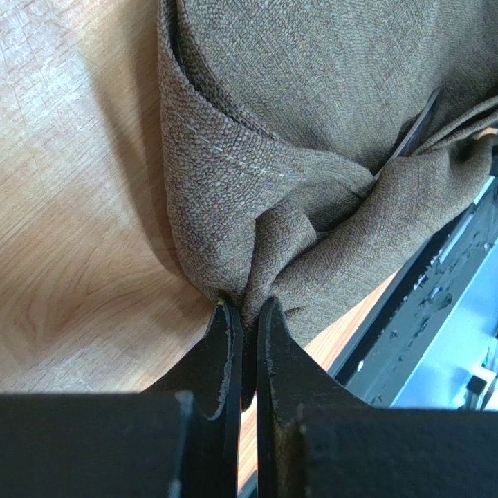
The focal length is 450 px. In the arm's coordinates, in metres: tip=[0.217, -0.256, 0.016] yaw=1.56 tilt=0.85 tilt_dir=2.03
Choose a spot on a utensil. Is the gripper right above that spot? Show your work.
Utensil: at (418, 122)
Spot straight below the gripper: (223, 293)
Gap right in the image ≈ 0.109 m
Gap up in the image ≈ 0.043 m
Image right, in the arm's axes = (cos(yaw), sin(yaw)) = (cos(1.56), sin(1.56)) = (0.011, 1.000)
Image up, in the arm's axes = (-sin(yaw), cos(yaw)) = (-1.000, 0.011)
Move = gap right × image right + gap up × image up = 0.109 × (0.011, 1.000) + 0.043 × (-1.000, 0.011) = (-0.042, 0.109) m
New position = tip + move = (0.217, -0.256) + (-0.042, 0.109) = (0.175, -0.147) m
Distance to move = √((-0.042)² + 0.109²) = 0.117 m
Lined up (within 0.02 m)? 0.117 ≥ 0.02, so no
